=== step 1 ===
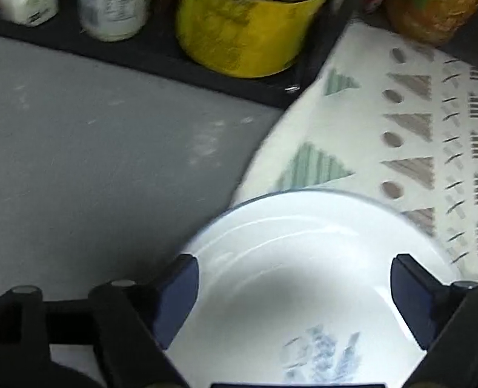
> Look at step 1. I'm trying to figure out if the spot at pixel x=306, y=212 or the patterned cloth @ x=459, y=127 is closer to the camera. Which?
The spot at pixel x=306, y=212
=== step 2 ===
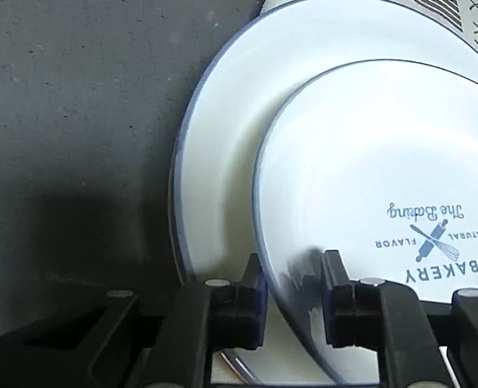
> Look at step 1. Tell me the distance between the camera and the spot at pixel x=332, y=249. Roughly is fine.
Approximately 11 in
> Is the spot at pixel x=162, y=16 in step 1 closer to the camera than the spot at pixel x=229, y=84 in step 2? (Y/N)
N
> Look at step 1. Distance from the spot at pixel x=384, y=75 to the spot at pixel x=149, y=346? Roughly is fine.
Approximately 14 in
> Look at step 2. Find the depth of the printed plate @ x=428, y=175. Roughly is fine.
Approximately 8 in
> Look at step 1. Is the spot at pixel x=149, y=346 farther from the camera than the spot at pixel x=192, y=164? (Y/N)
N
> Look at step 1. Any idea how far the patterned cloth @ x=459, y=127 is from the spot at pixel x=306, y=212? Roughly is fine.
Approximately 8 in
